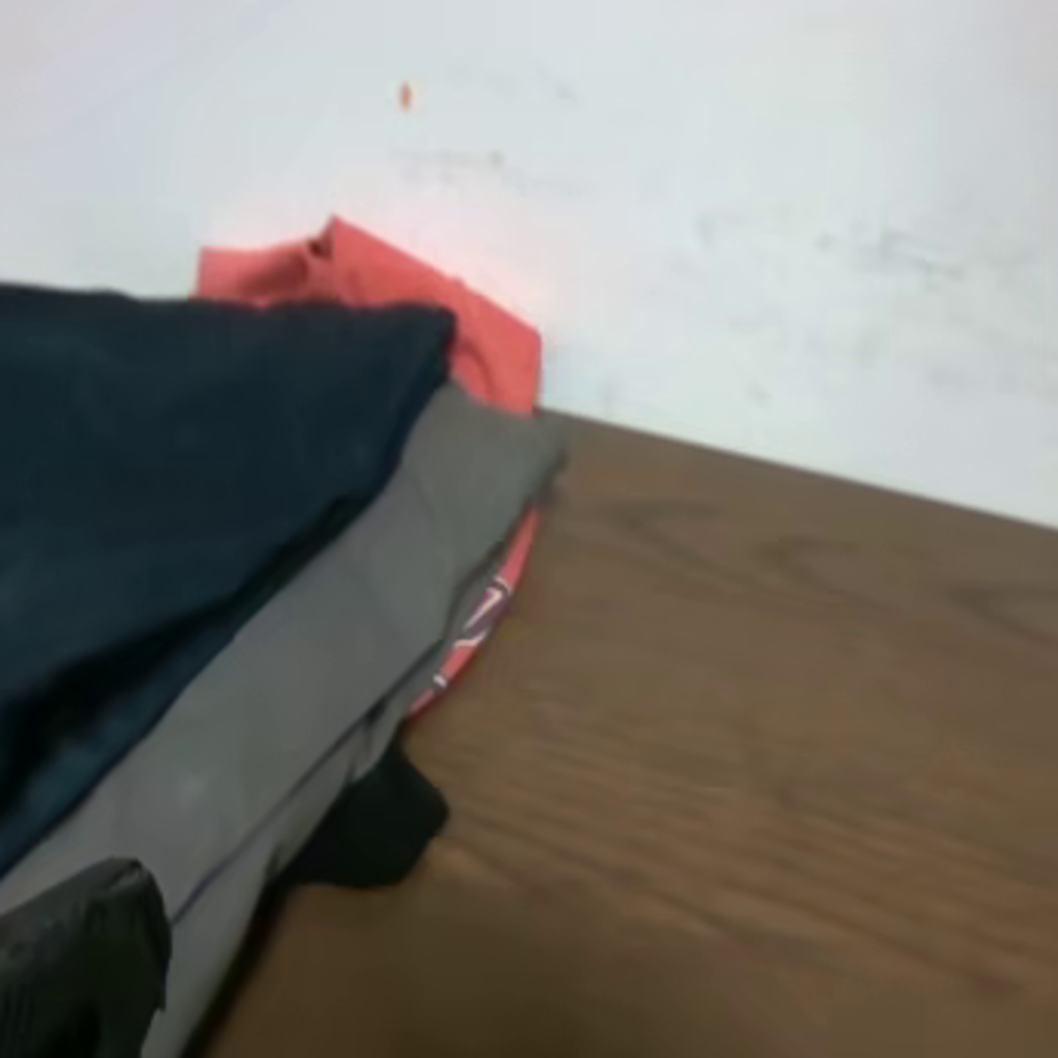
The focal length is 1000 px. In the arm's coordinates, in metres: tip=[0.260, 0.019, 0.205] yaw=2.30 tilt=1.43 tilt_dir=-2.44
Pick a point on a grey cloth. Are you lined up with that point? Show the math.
Grey cloth: pixel (210, 804)
Where the gripper would land if lowered vertically: below the image
Gap right in the image ≈ -0.093 m
Gap up in the image ≈ 0.148 m
Image right, in the arm's axes = (cos(yaw), sin(yaw)) = (cos(2.30), sin(2.30)) = (-0.666, 0.746)
Image up, in the arm's axes = (-sin(yaw), cos(yaw)) = (-0.746, -0.666)
Move = gap right × image right + gap up × image up = -0.093 × (-0.666, 0.746) + 0.148 × (-0.746, -0.666) = (-0.048, -0.168) m
New position = tip + move = (0.260, 0.019) + (-0.048, -0.168) = (0.212, -0.149) m
Length of the move = √((-0.048)² + (-0.168)²) = 0.175 m
Lined up (within 0.02 m)? 0.175 ≥ 0.02, so no
